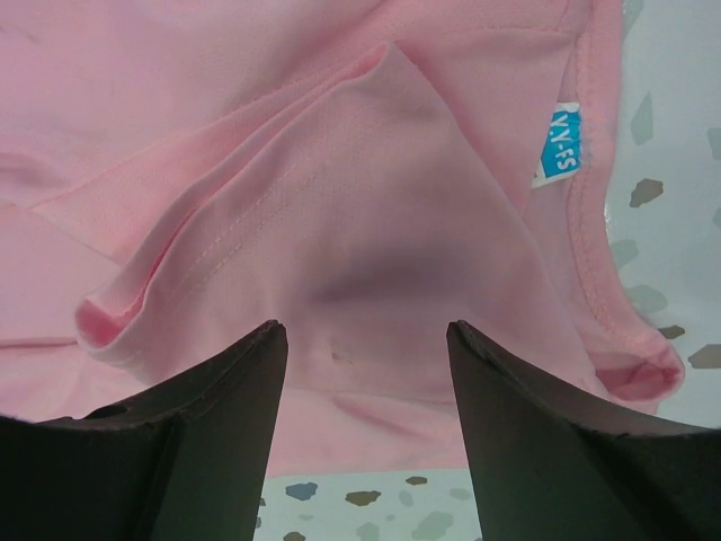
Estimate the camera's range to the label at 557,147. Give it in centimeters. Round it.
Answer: Depth: 15 cm.
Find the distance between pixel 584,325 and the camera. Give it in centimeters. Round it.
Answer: It's 17 cm away.
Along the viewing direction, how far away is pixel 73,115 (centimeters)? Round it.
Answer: That's 16 cm.
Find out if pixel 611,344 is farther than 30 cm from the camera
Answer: no
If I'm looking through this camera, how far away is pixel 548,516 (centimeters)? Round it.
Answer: Around 7 cm.
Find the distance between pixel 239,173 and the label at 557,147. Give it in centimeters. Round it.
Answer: It comes to 11 cm.
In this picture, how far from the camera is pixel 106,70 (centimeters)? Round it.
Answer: It's 15 cm away.
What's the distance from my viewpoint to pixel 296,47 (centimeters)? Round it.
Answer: Looks like 14 cm.
